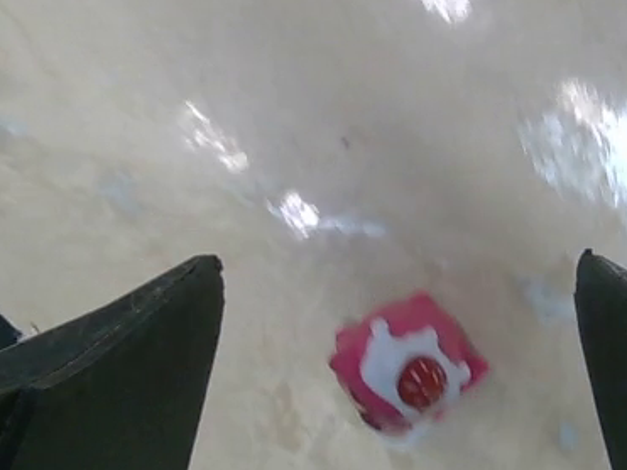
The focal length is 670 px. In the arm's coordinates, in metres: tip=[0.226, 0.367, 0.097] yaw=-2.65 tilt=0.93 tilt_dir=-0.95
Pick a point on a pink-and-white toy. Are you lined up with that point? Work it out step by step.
Pink-and-white toy: pixel (406, 360)
Where the gripper would land if it went straight down: (440, 250)
Offset right in the picture ≈ -0.003 m
Offset up in the picture ≈ -0.026 m
Picture right, in the arm's axes = (cos(yaw), sin(yaw)) = (cos(-2.65), sin(-2.65)) = (-0.882, -0.472)
Picture up, in the arm's axes = (-sin(yaw), cos(yaw)) = (0.472, -0.882)
Move = offset right * picture right + offset up * picture up = -0.003 * (-0.882, -0.472) + (-0.026) * (0.472, -0.882) = (-0.010, 0.024) m
Goal = tip + move = (0.226, 0.367) + (-0.010, 0.024) = (0.216, 0.391) m
Distance to move = sqrt((-0.010)^2 + 0.024^2) = 0.026 m
Lined up (within 0.02 m)? 0.026 >= 0.02, so no
